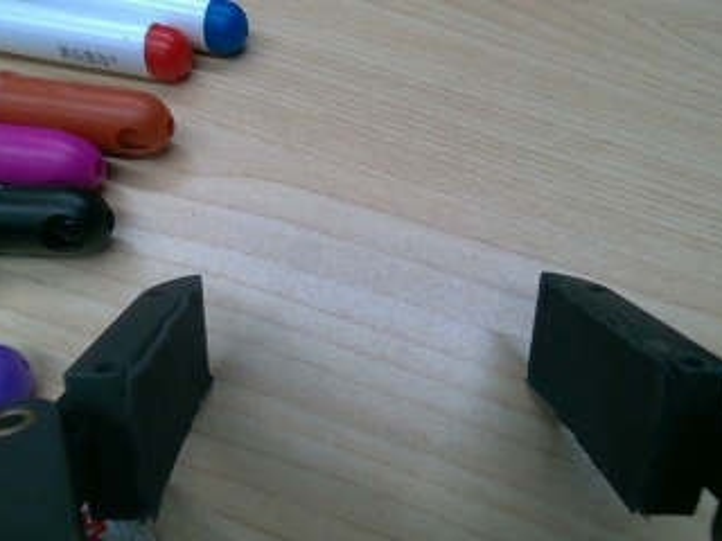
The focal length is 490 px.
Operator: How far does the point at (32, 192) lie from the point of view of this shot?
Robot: 104 mm
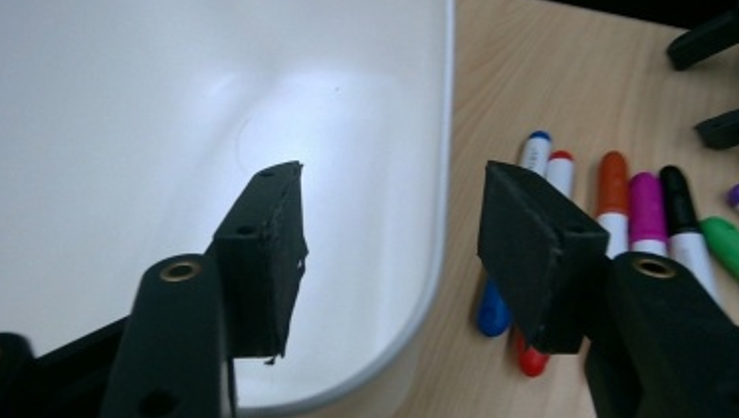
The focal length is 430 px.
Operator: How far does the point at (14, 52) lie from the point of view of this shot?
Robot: 218 mm
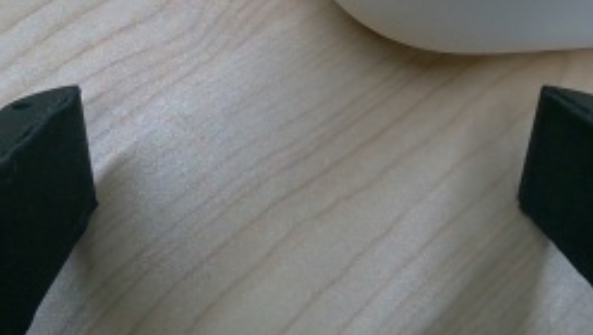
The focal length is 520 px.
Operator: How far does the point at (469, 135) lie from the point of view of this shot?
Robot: 121 mm
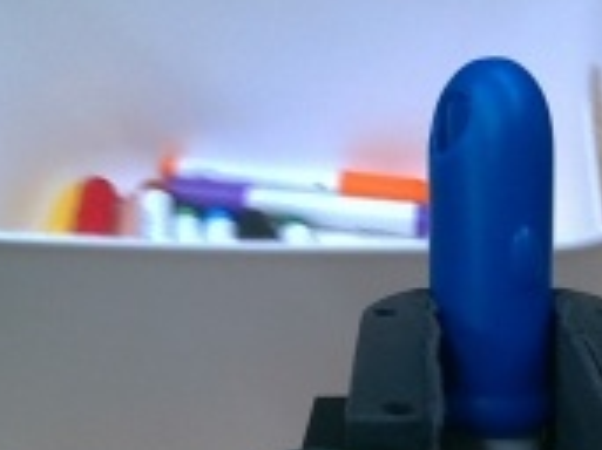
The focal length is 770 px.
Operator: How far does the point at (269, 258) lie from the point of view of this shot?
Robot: 172 mm
